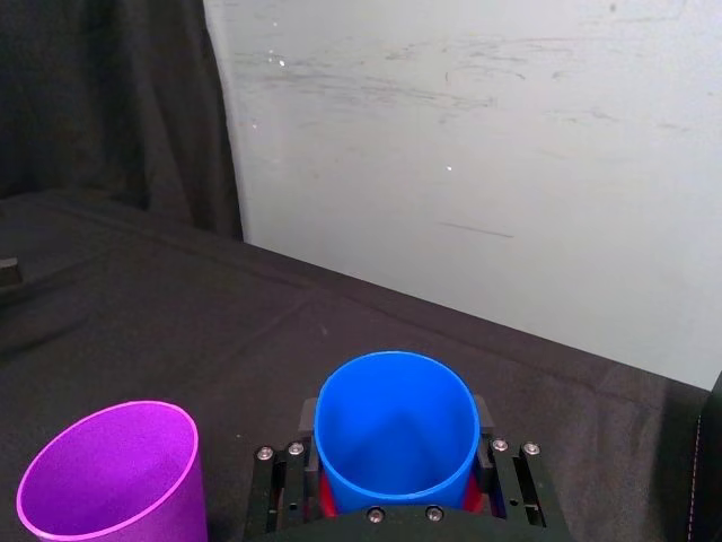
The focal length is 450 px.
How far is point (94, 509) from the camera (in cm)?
19.7
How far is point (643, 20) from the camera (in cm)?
47.8
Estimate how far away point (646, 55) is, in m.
0.49
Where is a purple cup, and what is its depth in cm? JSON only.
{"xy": [116, 479], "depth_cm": 20.6}
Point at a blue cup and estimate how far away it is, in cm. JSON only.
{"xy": [397, 428], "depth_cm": 18.7}
